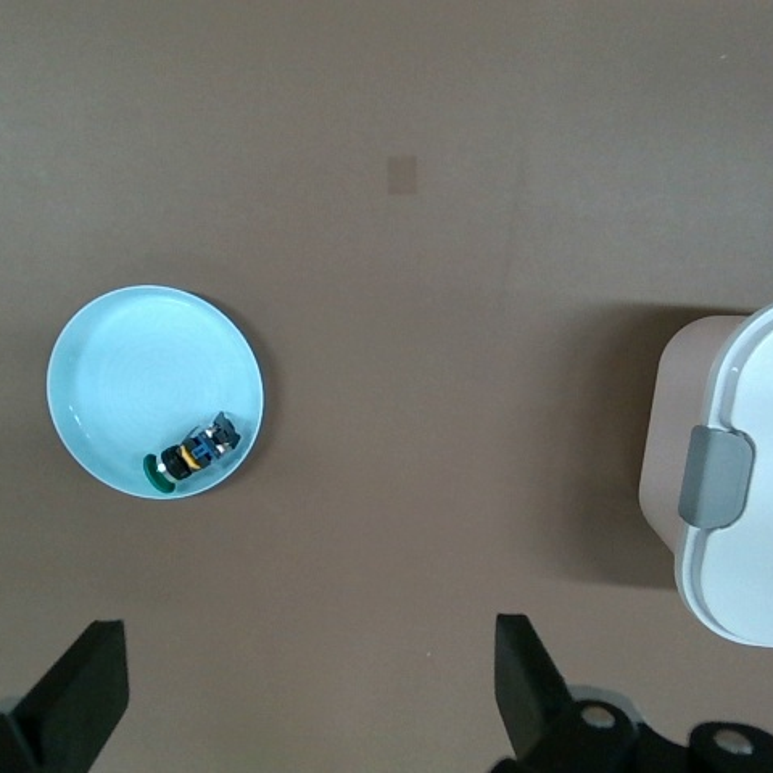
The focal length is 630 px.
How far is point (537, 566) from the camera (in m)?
0.566
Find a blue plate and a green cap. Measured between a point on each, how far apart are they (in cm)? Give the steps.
Blue plate: pixel (132, 379), depth ≈ 54.0 cm
Green cap: pixel (192, 453), depth ≈ 50.8 cm
Gap across the image ≈ 8.6 cm
Depth gap = 54.0 - 50.8 = 3.2 cm
Distance = √(gap across the image² + depth gap²) = √(8.6² + 3.2²) = 9.2 cm
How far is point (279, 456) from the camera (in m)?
0.552
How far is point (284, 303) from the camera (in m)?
0.525
